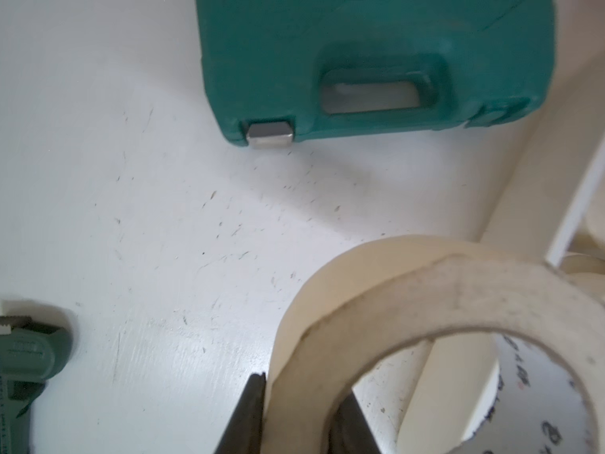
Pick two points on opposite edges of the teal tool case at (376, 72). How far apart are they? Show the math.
Physical size ≈ 23.5 cm
Endpoints: (203, 72), (551, 72)
Size in pixels = 551 − 203 = 348 px
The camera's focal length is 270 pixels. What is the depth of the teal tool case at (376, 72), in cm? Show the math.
Depth = focal length × physical size / size in pixels = 270 × 23.5 / 348 = 18.2 cm
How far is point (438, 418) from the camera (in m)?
0.189
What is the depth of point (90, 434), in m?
0.241
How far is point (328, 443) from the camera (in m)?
0.072
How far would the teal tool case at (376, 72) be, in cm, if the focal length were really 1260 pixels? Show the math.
Depth = focal length × physical size / size in pixels = 1260 × 23.5 / 348 = 85.1 cm
